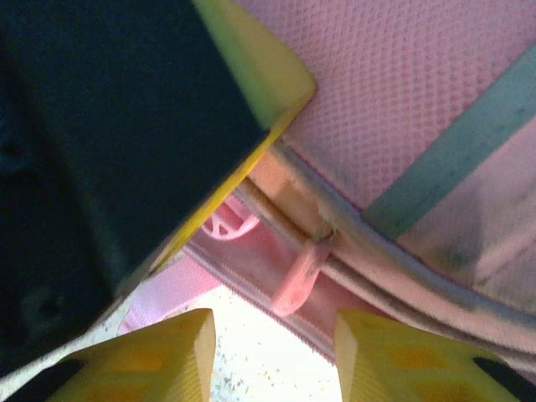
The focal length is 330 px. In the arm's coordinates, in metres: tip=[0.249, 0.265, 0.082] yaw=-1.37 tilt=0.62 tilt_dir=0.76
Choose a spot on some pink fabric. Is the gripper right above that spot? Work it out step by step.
Pink fabric: pixel (399, 67)
Where the gripper would land: (288, 314)
Offset right in the image ≈ 0.036 m
Offset up in the image ≈ 0.064 m
Image right, in the arm's axes = (cos(yaw), sin(yaw)) = (cos(-1.37), sin(-1.37)) = (0.199, -0.980)
Image up, in the arm's axes = (-sin(yaw), cos(yaw)) = (0.980, 0.199)
Move = offset right × image right + offset up × image up = 0.036 × (0.199, -0.980) + 0.064 × (0.980, 0.199) = (0.070, -0.023) m
Goal = tip + move = (0.249, 0.265) + (0.070, -0.023) = (0.319, 0.242) m
Distance to move = √(0.070² + (-0.023)²) = 0.074 m
Lined up (within 0.02 m)? 0.074 ≥ 0.02, so no
